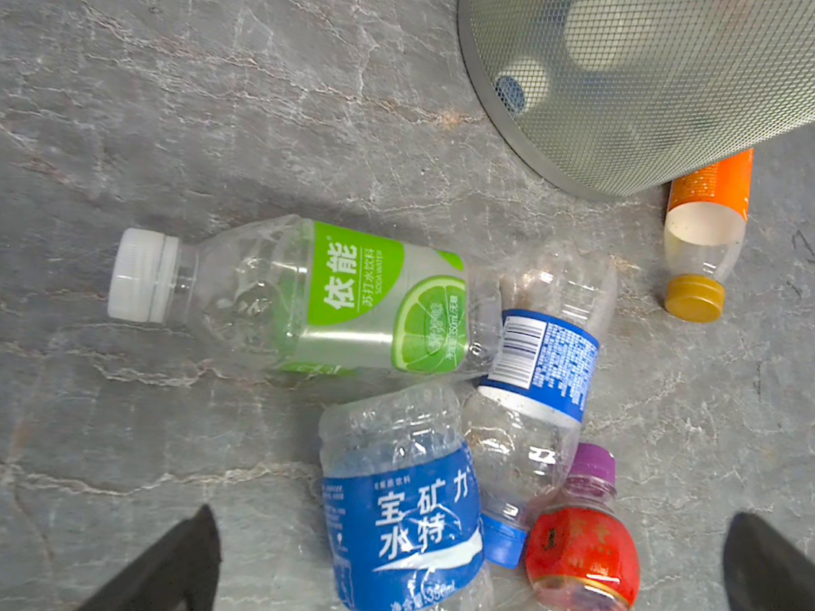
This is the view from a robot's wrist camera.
finger alignment to the small red-labelled bottle at <582, 563> (centimeters) = right: 6.3, then down: 15.1
the blue cap at <506, 538> axial distance ahead of gripper (centimeters) = 10.5
required lateral move for the orange bottle at <705, 226> = right
the orange bottle at <705, 226> depth estimate (centimeters) = 39.9
the blue cap at <506, 538> side-to-side offset from the fingertips (centimeters) = right: 2.6
forward reach from fingertips to the small red-labelled bottle at <582, 563> (centimeters) = 10.1
